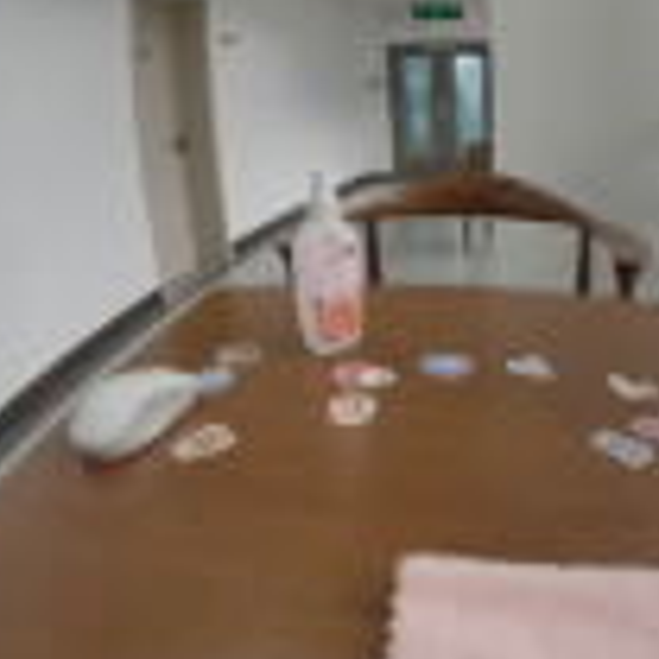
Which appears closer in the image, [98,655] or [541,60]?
[98,655]

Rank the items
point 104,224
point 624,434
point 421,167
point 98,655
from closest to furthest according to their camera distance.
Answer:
point 98,655, point 624,434, point 104,224, point 421,167

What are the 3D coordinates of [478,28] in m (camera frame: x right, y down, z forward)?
(1.712, -4.121, 6.328)

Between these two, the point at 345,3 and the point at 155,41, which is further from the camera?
the point at 345,3

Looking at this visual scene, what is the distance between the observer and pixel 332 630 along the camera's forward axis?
207 mm

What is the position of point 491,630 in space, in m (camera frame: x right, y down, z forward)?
(0.060, 0.113, 0.182)

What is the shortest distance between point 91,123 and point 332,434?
279.5 cm

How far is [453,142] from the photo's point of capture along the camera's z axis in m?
6.956

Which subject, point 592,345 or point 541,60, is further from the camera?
point 541,60

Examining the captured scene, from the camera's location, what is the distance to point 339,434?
34.9cm

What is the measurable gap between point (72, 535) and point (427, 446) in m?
0.221

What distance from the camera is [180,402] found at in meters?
0.398

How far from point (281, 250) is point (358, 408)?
57.6 cm

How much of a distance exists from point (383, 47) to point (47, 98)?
5777 millimetres

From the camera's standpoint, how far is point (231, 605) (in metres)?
0.226

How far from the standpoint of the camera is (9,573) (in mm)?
259

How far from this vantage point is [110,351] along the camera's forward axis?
2.716m

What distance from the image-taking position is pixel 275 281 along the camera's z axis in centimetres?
343.7

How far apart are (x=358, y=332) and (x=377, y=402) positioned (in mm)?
100

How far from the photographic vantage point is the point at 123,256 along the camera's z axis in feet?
9.400

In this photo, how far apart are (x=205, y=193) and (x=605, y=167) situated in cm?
300.3

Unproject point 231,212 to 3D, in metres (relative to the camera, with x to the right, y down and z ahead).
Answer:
(-0.731, -0.893, 4.026)

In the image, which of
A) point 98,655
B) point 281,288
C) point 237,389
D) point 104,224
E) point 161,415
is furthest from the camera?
point 104,224
